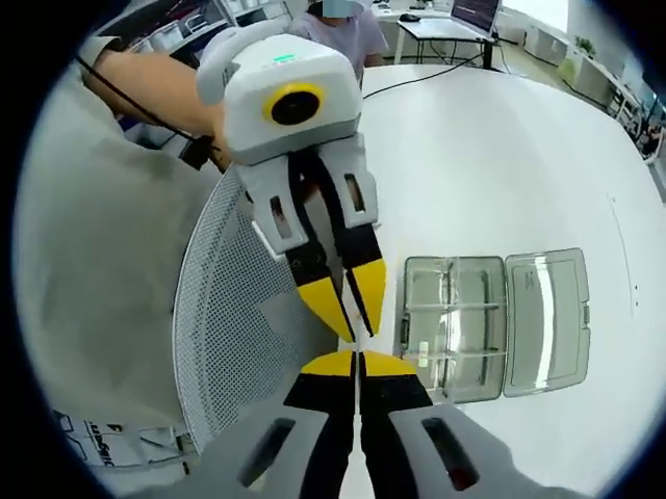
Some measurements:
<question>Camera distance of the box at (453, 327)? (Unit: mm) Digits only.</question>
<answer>237</answer>
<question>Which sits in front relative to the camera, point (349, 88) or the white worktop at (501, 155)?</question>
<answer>point (349, 88)</answer>
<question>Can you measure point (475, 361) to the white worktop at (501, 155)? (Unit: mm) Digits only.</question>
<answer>344</answer>
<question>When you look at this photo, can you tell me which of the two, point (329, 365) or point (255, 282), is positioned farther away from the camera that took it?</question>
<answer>point (255, 282)</answer>
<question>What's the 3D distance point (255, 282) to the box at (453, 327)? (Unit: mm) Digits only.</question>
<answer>243</answer>
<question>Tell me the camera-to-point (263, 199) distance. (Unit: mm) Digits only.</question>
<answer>122</answer>
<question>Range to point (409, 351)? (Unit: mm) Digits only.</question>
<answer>241</answer>
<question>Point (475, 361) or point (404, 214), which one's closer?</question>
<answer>point (475, 361)</answer>
